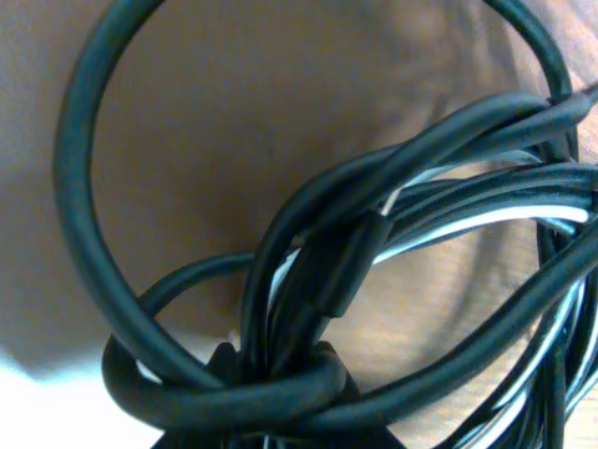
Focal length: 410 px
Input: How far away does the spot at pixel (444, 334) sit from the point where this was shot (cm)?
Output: 14.2 cm
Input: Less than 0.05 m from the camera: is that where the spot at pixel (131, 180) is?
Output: no
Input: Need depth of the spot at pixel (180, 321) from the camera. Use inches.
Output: 3.9 in
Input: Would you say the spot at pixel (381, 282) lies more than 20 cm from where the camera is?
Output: no
